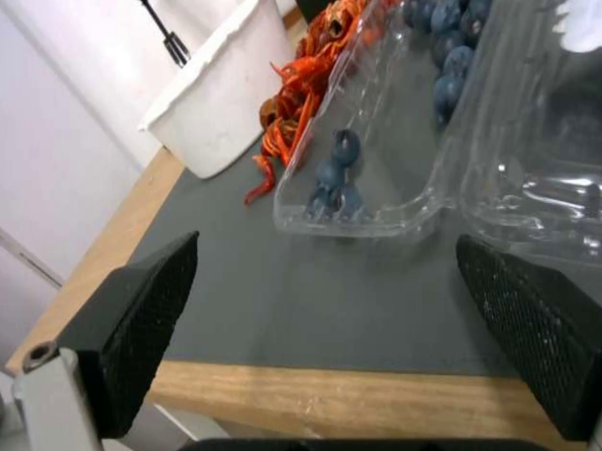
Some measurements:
<question>Report the depth value at pixel x=269, y=102. Reply in plain English.</question>
<answer>Estimated at 32.0 centimetres.</answer>
<question>Report the depth value at pixel x=375, y=97. Reply in plain English.</question>
<answer>I'd estimate 26.1 centimetres.</answer>
<question>Guess how far pixel x=380, y=385 is from the lens. Reply in plain English.</question>
<answer>13.1 centimetres.</answer>
